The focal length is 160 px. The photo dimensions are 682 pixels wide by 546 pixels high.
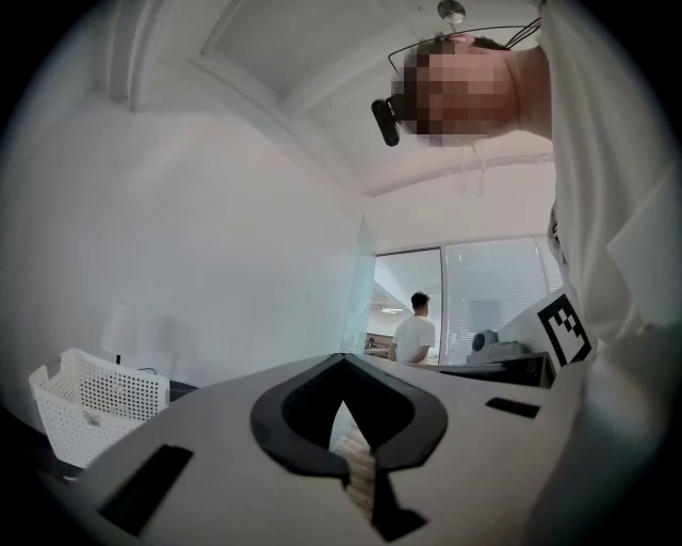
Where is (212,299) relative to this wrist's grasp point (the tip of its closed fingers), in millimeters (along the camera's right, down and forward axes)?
(-743, 95, 660)

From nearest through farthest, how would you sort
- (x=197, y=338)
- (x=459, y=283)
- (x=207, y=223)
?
1. (x=197, y=338)
2. (x=207, y=223)
3. (x=459, y=283)

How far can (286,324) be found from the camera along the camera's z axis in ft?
3.716

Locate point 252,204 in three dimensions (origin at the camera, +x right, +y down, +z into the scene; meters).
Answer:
(-0.621, -0.483, 0.987)

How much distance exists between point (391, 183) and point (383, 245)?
1001 mm

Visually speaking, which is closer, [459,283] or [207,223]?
[207,223]

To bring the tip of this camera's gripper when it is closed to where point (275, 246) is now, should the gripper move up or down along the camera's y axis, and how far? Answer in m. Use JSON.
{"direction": "up", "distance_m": 0.248}

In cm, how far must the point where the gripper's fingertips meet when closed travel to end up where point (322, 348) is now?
140.4

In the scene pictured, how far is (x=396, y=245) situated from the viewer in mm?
1977

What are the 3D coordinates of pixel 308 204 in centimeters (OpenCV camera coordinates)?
(-30.1, -64.0, 140.0)

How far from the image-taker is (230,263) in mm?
870

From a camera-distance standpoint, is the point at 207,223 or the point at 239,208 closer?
the point at 207,223

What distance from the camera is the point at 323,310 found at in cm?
142.7

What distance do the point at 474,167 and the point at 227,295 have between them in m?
2.902

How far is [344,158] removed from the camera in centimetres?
195.3

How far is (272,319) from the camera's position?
1.053m

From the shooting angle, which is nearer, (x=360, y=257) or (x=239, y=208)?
(x=239, y=208)

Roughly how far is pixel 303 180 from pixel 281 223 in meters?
0.528

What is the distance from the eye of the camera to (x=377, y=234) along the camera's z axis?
2.217 metres

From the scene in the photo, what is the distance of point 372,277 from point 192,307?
74.75 inches

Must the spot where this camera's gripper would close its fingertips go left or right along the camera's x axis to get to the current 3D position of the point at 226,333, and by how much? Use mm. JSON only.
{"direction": "left", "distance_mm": 688}

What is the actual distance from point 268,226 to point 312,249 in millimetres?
442

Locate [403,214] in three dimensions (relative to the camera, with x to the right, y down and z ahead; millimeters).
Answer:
(859, -808, 2061)

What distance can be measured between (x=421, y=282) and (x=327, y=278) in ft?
4.926

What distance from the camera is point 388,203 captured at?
2.274 metres

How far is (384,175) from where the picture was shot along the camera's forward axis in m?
2.085

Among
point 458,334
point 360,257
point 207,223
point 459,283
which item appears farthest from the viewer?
point 360,257
